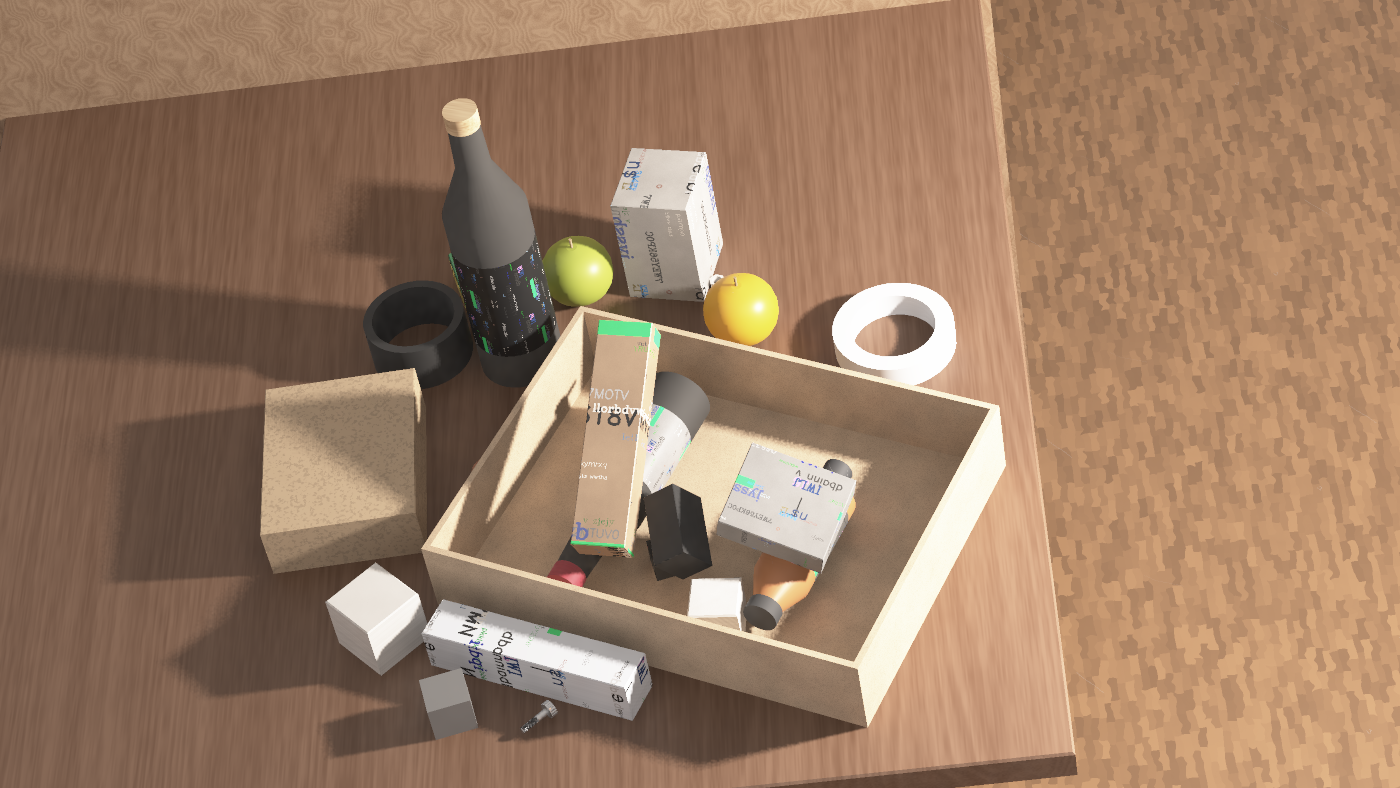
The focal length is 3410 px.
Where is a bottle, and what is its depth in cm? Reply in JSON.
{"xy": [496, 256], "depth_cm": 295.8}
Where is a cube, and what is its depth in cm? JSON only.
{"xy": [718, 601], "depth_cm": 280.6}
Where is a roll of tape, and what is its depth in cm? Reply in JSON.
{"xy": [413, 312], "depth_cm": 313.7}
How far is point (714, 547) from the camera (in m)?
2.904
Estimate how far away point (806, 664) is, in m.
2.724
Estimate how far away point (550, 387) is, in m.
2.996
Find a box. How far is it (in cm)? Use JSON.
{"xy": [344, 471], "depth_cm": 295.9}
